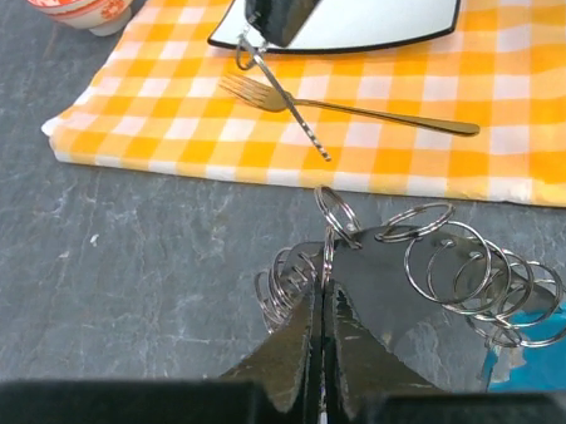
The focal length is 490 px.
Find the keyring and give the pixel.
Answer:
[473, 276]

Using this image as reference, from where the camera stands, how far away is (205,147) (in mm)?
402

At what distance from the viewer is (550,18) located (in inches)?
14.69

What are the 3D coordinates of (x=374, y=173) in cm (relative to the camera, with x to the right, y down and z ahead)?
(6.4, -2.6, 34.1)

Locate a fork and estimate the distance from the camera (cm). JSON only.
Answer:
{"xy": [349, 111], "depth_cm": 38.5}

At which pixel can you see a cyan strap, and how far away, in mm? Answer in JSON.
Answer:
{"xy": [555, 353], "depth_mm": 149}

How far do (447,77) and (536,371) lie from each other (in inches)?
10.76

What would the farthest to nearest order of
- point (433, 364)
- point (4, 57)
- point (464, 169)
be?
point (4, 57)
point (464, 169)
point (433, 364)

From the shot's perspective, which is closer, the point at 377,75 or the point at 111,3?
the point at 377,75

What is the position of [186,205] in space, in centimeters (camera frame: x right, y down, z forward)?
(-7.3, -0.5, 38.8)

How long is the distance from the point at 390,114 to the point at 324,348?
0.30 meters

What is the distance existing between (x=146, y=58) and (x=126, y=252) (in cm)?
21.7

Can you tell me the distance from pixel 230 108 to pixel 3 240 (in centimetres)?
21.5

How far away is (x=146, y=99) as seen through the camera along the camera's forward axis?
46.2 centimetres

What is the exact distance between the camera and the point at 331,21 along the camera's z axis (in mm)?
432

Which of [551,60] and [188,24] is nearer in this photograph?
[551,60]

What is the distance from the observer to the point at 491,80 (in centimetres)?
36.1

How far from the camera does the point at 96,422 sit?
0.108ft

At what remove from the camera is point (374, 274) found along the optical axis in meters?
0.15

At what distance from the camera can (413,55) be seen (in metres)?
0.40
